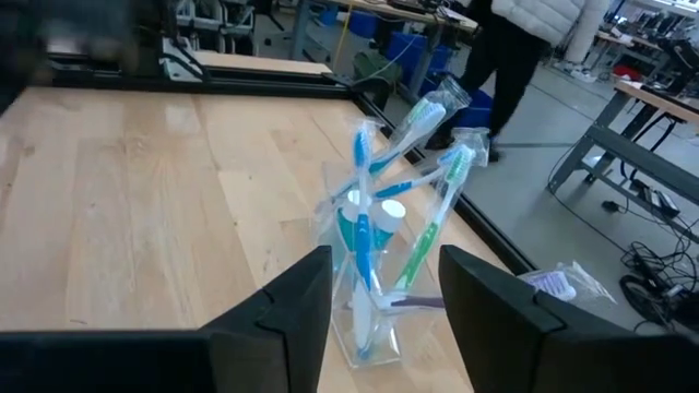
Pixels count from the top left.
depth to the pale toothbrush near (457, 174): 28 cm
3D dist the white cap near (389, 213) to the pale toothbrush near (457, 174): 6 cm
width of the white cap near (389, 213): 3 cm
